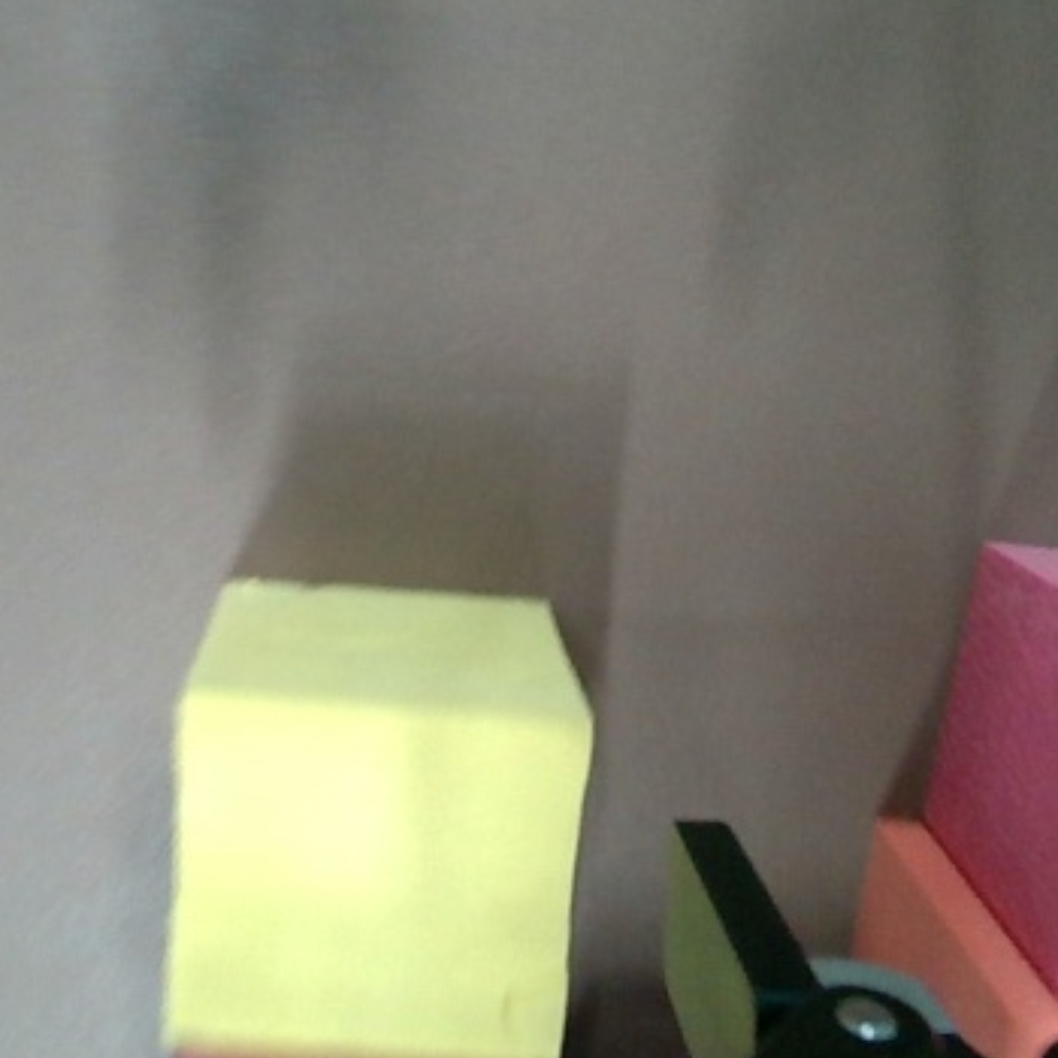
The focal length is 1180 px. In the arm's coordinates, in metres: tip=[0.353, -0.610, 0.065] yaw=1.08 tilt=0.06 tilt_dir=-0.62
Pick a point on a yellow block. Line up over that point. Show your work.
Yellow block: pixel (379, 745)
Spot straight below the gripper: (331, 840)
Error right in the image: about 0.008 m
Error up in the image: about 0.015 m
Image right, in the arm's axes = (cos(yaw), sin(yaw)) = (cos(1.08), sin(1.08)) = (0.471, 0.882)
Image up, in the arm's axes = (-sin(yaw), cos(yaw)) = (-0.882, 0.471)
Move = error right * image right + error up * image up = 0.008 * (0.471, 0.882) + 0.015 * (-0.882, 0.471) = (-0.009, 0.014) m
New position = tip + move = (0.353, -0.610) + (-0.009, 0.014) = (0.344, -0.596) m
Length of the move = sqrt((-0.009)^2 + 0.014^2) = 0.017 m
Lined up already (within 0.02 m)? 0.017 < 0.02, so yes
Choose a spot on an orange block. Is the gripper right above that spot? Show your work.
Orange block: pixel (923, 926)
Spot straight below the gripper: (331, 840)
Error right in the image: about 0.106 m
Error up in the image: about -0.037 m
Image right, in the arm's axes = (cos(yaw), sin(yaw)) = (cos(1.08), sin(1.08)) = (0.471, 0.882)
Image up, in the arm's axes = (-sin(yaw), cos(yaw)) = (-0.882, 0.471)
Move = error right * image right + error up * image up = 0.106 * (0.471, 0.882) + (-0.037) * (-0.882, 0.471) = (0.083, 0.076) m
New position = tip + move = (0.353, -0.610) + (0.083, 0.076) = (0.436, -0.534) m
Length of the move = sqrt(0.083^2 + 0.076^2) = 0.113 m
Lined up (within 0.02 m)? 0.113 >= 0.02, so no
